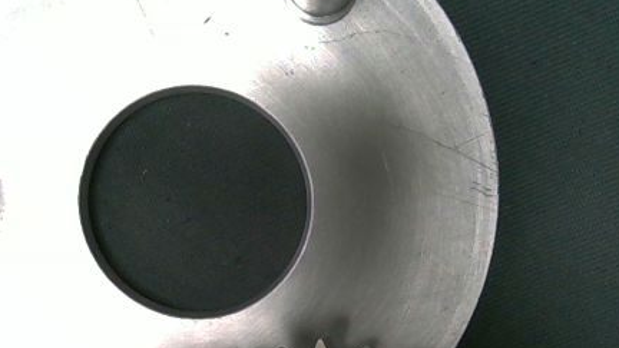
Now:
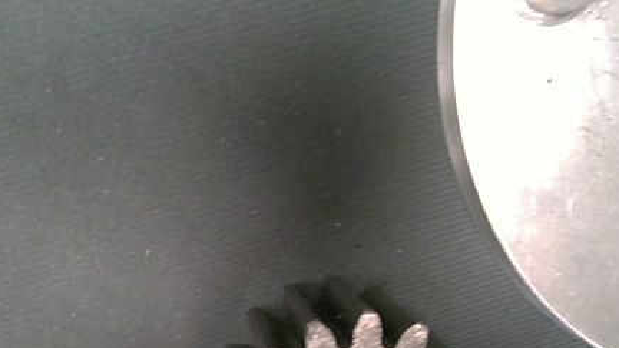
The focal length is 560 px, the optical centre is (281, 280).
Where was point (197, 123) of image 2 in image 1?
out of view
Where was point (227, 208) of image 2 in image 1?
out of view
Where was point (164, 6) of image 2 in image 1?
out of view
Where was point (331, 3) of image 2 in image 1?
out of view
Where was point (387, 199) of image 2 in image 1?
out of view
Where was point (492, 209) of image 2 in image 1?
out of view
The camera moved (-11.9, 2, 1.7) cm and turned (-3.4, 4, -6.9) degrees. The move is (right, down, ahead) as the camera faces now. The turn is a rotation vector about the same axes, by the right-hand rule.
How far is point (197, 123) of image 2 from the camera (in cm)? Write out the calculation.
Match in image 1: out of view, so can't triangulate
Estimated depth ~ 9.6 cm
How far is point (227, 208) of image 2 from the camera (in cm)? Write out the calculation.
Match in image 1: out of view, so can't triangulate
Estimated depth ~ 10.0 cm
